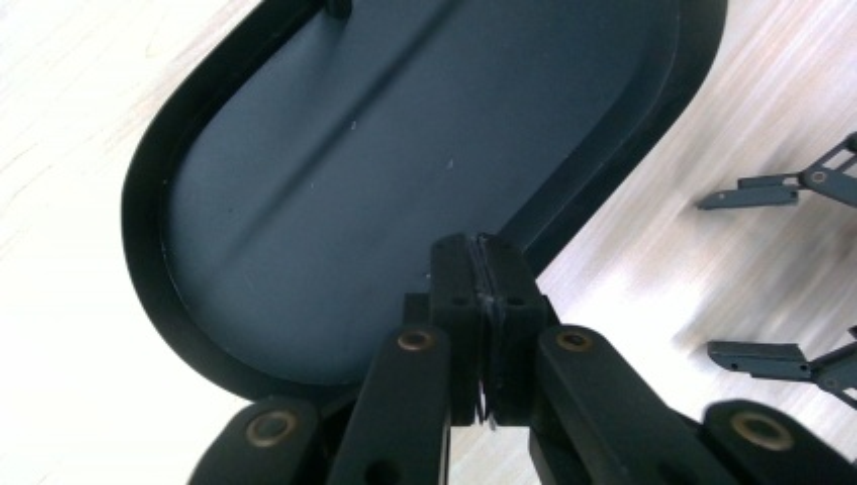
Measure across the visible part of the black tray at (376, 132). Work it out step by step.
Physical size ≈ 21.3 cm
Edge pixels: (124, 201), (603, 201)
Size in pixels = 603 - 124 = 479 px
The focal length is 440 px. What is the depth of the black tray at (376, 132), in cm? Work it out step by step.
Depth = focal length × physical size / size in pixels = 440 × 21.3 / 479 = 19.6 cm
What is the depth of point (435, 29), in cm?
20.7
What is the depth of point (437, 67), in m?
0.208
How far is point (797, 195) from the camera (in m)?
0.201
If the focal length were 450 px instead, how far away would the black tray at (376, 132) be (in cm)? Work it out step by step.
Depth = focal length × physical size / size in pixels = 450 × 21.3 / 479 = 20.0 cm
